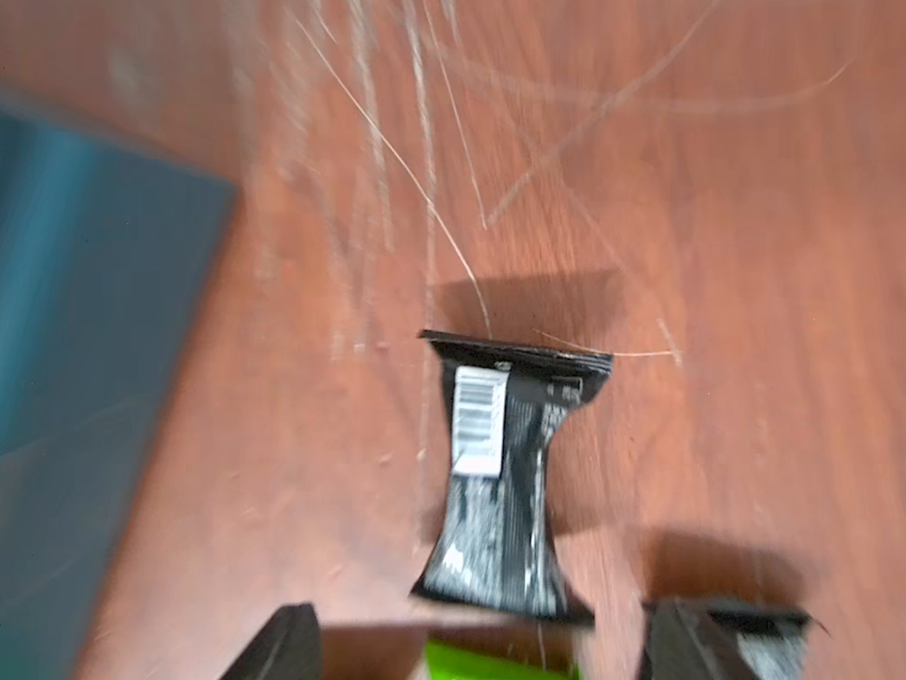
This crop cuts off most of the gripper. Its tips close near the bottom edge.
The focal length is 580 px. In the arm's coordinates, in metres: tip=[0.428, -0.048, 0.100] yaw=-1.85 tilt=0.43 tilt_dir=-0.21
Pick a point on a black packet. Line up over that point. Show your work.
Black packet: pixel (514, 388)
Where the gripper would land: (508, 499)
Error right in the image ~ 0.001 m
Error up in the image ~ 0.028 m
Image right, in the arm's axes = (cos(yaw), sin(yaw)) = (cos(-1.85), sin(-1.85)) = (-0.276, -0.961)
Image up, in the arm's axes = (-sin(yaw), cos(yaw)) = (0.961, -0.276)
Move = error right * image right + error up * image up = 0.001 * (-0.276, -0.961) + 0.028 * (0.961, -0.276) = (0.027, -0.009) m
Goal = tip + move = (0.428, -0.048) + (0.027, -0.009) = (0.455, -0.057) m
Length of the move = sqrt(0.027**2 + (-0.009)**2) = 0.028 m
Lined up already (within 0.02 m)? 0.028 >= 0.02, so no
